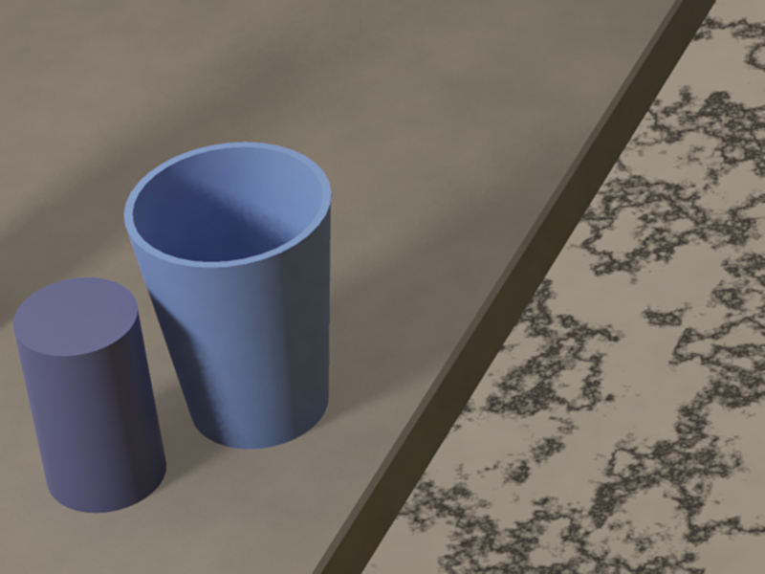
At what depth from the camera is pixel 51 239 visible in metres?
1.38

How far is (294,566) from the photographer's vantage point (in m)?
1.21

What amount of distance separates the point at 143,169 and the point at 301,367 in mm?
197

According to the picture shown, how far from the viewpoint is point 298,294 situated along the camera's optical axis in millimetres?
1217

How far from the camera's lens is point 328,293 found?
4.073 ft

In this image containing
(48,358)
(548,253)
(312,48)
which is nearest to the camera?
(48,358)

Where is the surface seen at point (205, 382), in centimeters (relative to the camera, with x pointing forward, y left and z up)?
(124.1, 6.5, -3.5)

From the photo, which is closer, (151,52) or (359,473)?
(359,473)

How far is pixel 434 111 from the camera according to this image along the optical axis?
1420 millimetres

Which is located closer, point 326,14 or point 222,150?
point 222,150

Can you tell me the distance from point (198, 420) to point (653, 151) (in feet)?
4.26

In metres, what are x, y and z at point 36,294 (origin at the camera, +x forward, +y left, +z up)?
(1.226, 0.124, -0.003)

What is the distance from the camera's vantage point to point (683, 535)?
2.19 meters

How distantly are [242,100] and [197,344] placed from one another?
0.775ft

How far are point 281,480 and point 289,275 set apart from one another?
3.31 inches

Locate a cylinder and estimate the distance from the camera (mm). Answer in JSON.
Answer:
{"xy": [90, 394], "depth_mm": 1207}

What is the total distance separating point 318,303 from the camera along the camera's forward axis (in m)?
1.23

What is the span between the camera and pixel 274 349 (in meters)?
1.23
